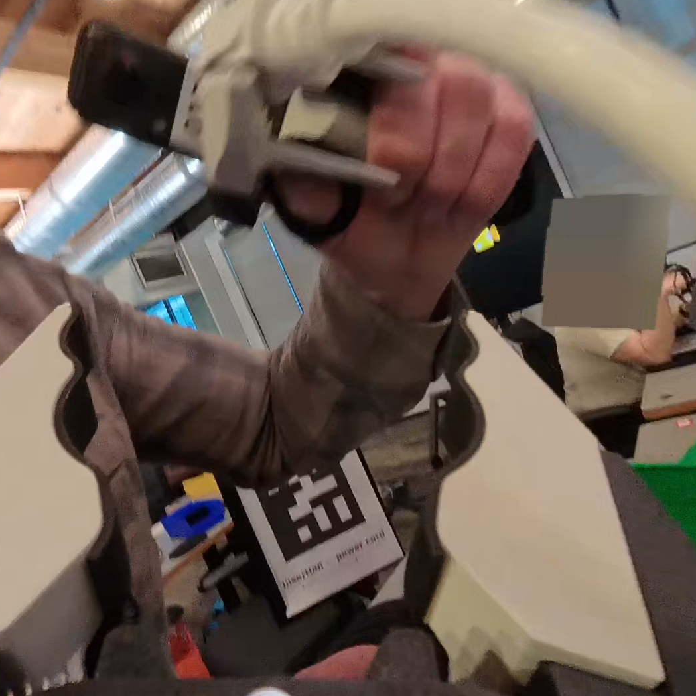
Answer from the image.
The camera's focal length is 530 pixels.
spatial distance the surface at (x=188, y=454) to the marker card at (x=326, y=519): 534 mm
distance from camera to the marker card at (x=326, y=519): 886 mm
the surface at (x=188, y=454)/the surface at (x=453, y=652) farther from lens: The surface at (x=188, y=454)
the surface at (x=182, y=529) compared to the surface at (x=314, y=224), nearer: The surface at (x=314, y=224)
the surface at (x=187, y=508)-the surface at (x=306, y=687) closer to camera: The surface at (x=306, y=687)
Euclidean distance the surface at (x=182, y=529) to the surface at (x=584, y=368): 1801 mm
depth to the surface at (x=584, y=368): 2242 mm
the surface at (x=187, y=508) to the surface at (x=306, y=687) straight line: 2578 mm
